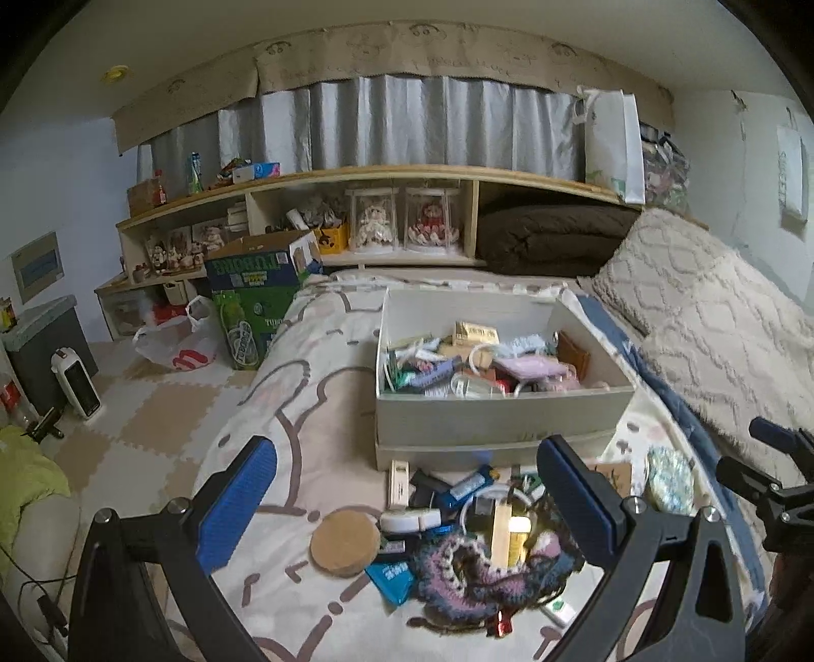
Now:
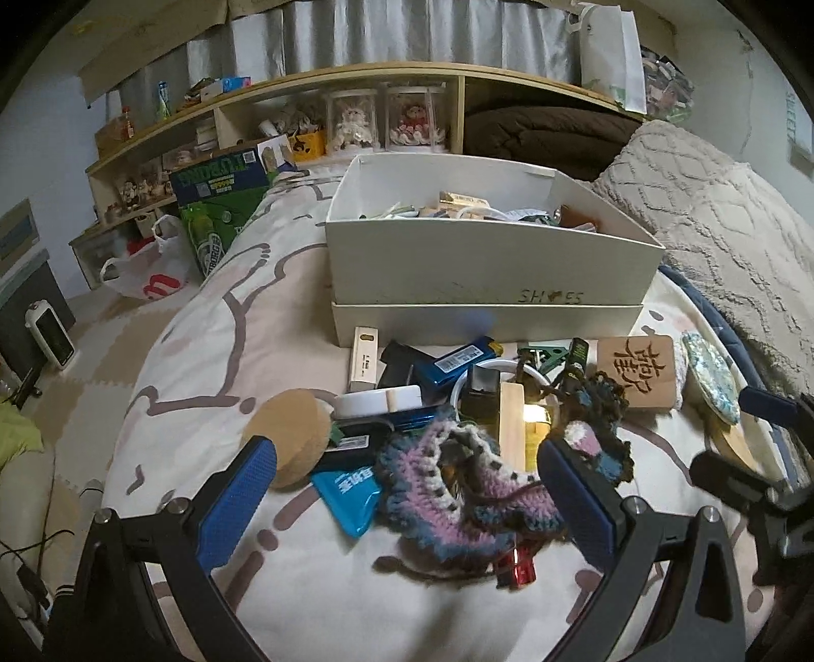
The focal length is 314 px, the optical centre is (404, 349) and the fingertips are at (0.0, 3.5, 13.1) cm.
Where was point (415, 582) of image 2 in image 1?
[434, 632]
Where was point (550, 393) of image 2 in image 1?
[531, 510]
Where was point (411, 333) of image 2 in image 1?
[433, 464]
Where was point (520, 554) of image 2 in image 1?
[502, 616]
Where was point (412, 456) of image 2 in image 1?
[434, 557]
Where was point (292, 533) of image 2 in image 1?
[353, 604]
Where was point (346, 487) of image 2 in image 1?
[390, 575]
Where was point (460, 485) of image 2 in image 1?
[464, 574]
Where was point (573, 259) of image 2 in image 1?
[556, 411]
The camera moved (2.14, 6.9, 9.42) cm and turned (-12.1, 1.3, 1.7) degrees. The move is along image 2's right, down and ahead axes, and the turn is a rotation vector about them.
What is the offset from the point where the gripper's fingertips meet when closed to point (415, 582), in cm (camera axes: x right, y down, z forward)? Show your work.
Match in image 1: (434, 632)
Lens distortion: too large to triangulate
Depth ≈ 13.7 cm
Right of the camera ≈ 0.6 cm
Down from the camera ≈ 12.8 cm
Offset = (right, down, depth) - fingertips = (0.6, 12.8, 13.7) - (0.0, 3.5, 13.1) = (0.6, 9.3, 0.6) cm
Between the fingers? no
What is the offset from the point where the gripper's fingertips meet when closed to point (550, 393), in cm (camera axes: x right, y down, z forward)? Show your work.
Match in image 1: (531, 510)
Lens distortion: too large to triangulate
Depth ≈ 21.0 cm
Right of the camera ≈ 10.6 cm
Down from the camera ≈ 3.3 cm
Offset = (right, down, depth) - fingertips = (10.6, 3.3, 21.0) - (0.0, 3.5, 13.1) = (10.6, -0.2, 7.9) cm
Between the fingers? no
